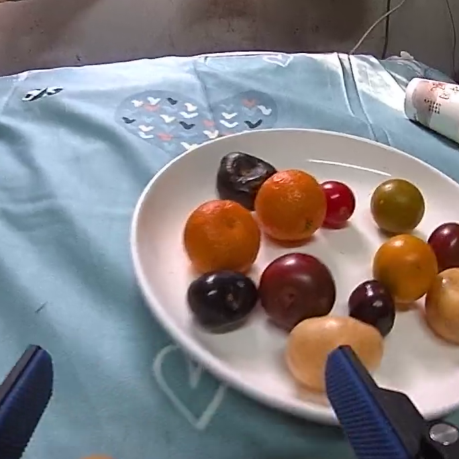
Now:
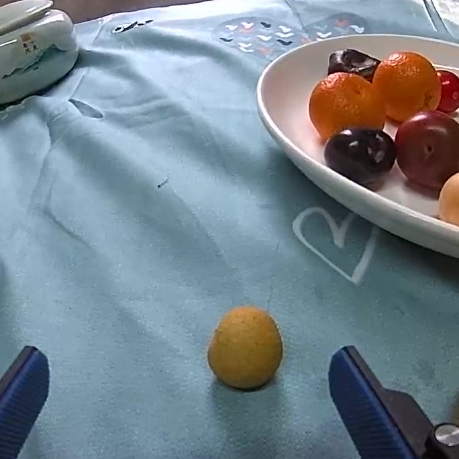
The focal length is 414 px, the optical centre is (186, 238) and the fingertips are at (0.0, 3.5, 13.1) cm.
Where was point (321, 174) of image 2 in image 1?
[172, 332]
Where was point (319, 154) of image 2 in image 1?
[183, 293]
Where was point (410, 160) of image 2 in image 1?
[271, 305]
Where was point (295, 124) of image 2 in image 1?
[171, 247]
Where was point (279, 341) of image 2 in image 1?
out of view
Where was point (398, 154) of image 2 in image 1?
[261, 297]
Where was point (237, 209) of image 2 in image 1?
[104, 343]
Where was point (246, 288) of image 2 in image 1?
[105, 426]
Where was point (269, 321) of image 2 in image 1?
out of view
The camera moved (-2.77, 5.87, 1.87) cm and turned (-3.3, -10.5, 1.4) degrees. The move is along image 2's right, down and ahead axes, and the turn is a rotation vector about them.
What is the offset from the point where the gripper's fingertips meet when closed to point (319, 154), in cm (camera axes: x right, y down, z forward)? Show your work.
Match in image 1: (183, 293)
Lens distortion: small
Without the rotation = (183, 293) rotated by (3.3, 10.5, -1.4) degrees = (261, 269)
Shift in y = 269 - 154 = 115 px
Pixels from centre = 269 - 238 = 31 px
Depth = (focal length * move down - pixels from centre * move ahead) / shift = (414 * 5.87 - 31 * 1.87) / 115 = (2430.18 - 57.97) / 115 = 2372.21 / 115 = 20.6 cm
Right of the camera: about 6.9 cm
Down from the camera: about -4.4 cm
From the fingertips = (right, down, depth) - fingertips = (6.9, -4.4, 20.6) - (0.0, 3.5, 13.1) = (6.9, -7.9, 7.5) cm
If I closed now, would that point be between the fingertips? no
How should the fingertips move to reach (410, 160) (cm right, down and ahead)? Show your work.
Match in image 1: (271, 305)
Lens distortion: too large to triangulate
Estimated depth: about 17.5 cm
Right of the camera: about 10.7 cm
Down from the camera: about -3.7 cm
From the fingertips = (right, down, depth) - fingertips = (10.7, -3.7, 17.5) - (0.0, 3.5, 13.1) = (10.7, -7.2, 4.4) cm
If I closed now, would that point be between the fingertips? no
